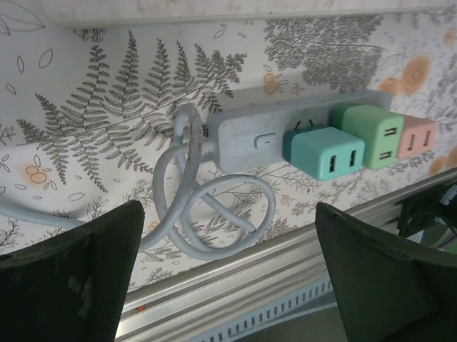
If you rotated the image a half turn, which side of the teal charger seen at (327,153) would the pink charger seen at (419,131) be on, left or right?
left
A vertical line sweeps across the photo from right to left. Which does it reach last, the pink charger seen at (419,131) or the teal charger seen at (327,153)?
the teal charger
